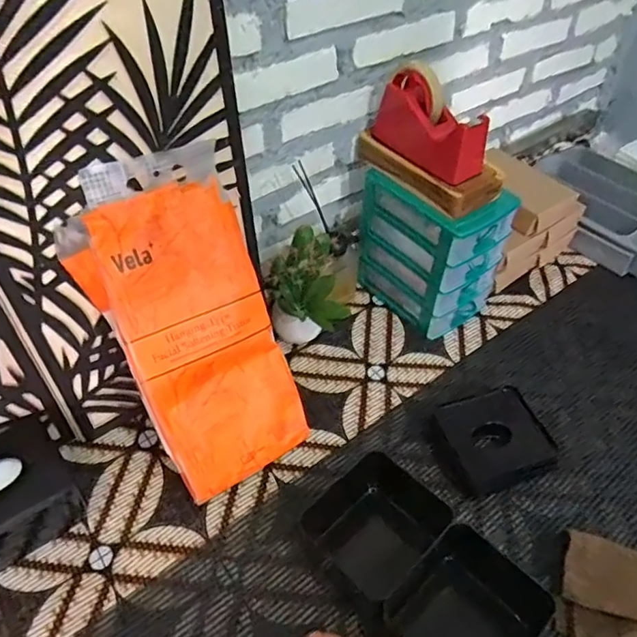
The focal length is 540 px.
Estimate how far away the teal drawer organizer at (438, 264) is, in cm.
83.9
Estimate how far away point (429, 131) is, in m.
0.68
